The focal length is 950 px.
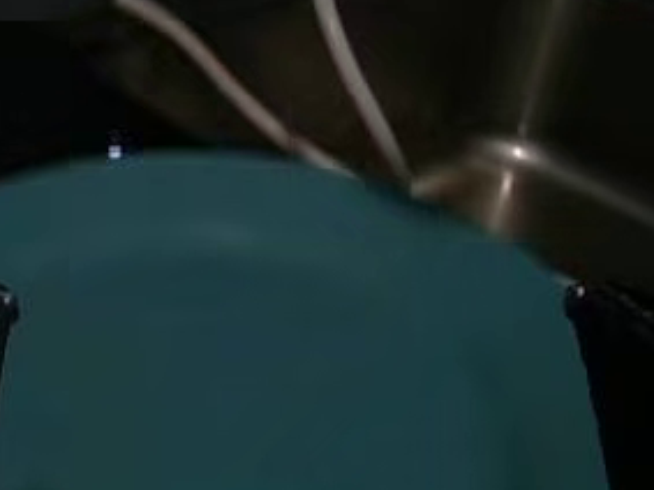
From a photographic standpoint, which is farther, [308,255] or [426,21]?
[426,21]

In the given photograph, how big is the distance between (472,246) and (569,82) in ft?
1.30

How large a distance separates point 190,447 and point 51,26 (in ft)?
1.01

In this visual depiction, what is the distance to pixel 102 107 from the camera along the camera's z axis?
0.39 m

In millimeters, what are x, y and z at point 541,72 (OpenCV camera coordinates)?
(147, -120, 659)

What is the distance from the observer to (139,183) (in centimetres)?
29.8

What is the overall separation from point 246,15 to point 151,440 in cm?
34.3

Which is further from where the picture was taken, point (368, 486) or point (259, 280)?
point (259, 280)

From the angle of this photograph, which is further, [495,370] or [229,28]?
[229,28]

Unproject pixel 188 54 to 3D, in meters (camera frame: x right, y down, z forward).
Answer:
(-0.074, -0.103, 0.493)

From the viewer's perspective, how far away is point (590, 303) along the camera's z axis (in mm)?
107

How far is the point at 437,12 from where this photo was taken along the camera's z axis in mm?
619

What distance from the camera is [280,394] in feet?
0.80

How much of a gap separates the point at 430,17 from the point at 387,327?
382mm

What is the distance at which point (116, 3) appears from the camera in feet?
1.63

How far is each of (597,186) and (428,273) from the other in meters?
0.41

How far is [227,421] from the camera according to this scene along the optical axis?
0.23 m

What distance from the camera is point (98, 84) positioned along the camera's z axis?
410 millimetres

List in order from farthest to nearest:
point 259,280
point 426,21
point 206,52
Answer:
point 426,21, point 206,52, point 259,280

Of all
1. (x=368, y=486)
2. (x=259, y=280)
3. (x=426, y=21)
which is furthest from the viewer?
(x=426, y=21)

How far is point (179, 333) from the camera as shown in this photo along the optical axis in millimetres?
259

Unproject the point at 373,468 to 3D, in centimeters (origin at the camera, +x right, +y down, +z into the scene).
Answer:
(1.0, 5.2, 22.4)

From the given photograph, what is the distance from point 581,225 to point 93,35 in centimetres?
34.6
